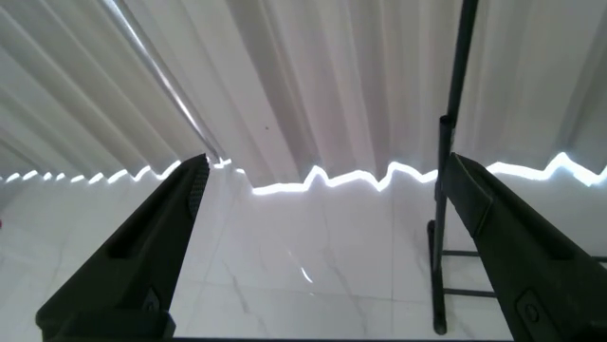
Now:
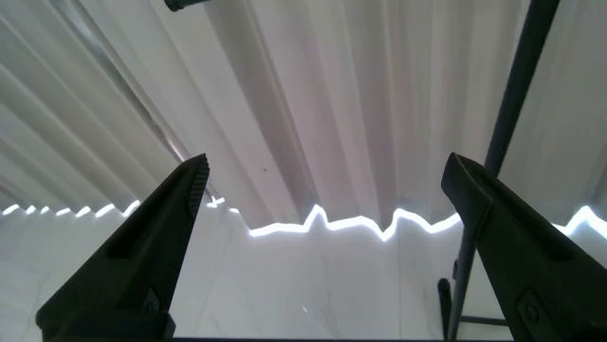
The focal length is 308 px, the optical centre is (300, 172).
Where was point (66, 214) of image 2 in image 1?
[80, 181]
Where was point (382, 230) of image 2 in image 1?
[378, 180]
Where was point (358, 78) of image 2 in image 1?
[353, 33]
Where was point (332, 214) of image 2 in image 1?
[331, 170]
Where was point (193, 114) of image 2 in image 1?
[202, 73]
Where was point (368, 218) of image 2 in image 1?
[365, 171]
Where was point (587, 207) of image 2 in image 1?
[563, 153]
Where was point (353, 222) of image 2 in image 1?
[351, 177]
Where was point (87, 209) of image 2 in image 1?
[100, 175]
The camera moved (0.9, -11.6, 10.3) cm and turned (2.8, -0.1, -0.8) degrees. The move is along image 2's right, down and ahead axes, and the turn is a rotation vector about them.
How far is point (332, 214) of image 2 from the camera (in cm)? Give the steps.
In image 1: (331, 170)
Lens distortion: small
Corrected for the turn = (331, 170) rotated by (-2.8, 0.1, 0.8) degrees = (331, 185)
Disparity in y = 185 - 214 = -29 px
Pixels from centre = 185 - 172 = 13 px
Depth = (focal length × move down - pixels from centre × move ahead) / disparity = (308 × (-11.6) - 13 × 10.3) / (-29) = (-3572.8 - 133.9) / (-29) = -3706.7 / (-29) = 127.8 cm
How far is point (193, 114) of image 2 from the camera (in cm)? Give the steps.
In image 1: (202, 73)
Lens distortion: small
Corrected for the turn = (202, 73) rotated by (-2.8, 0.1, 0.8) degrees = (205, 88)
Disparity in y = 88 - 114 = -26 px
Pixels from centre = 88 - 172 = -84 px
Depth = (focal length × move down - pixels from centre × move ahead) / disparity = (308 × (-11.6) - (-84) × 10.3) / (-26) = (-3572.8 - (-865.2)) / (-26) = -2707.6 / (-26) = 104.1 cm
